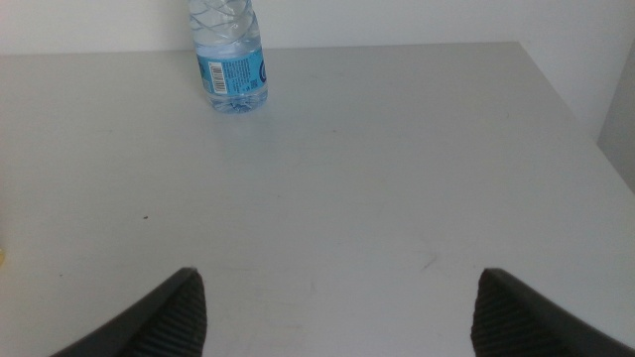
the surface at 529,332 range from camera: 91 mm
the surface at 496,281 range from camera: 106 mm
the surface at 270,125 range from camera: 449 mm
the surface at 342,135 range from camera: 430 mm
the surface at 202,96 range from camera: 507 mm
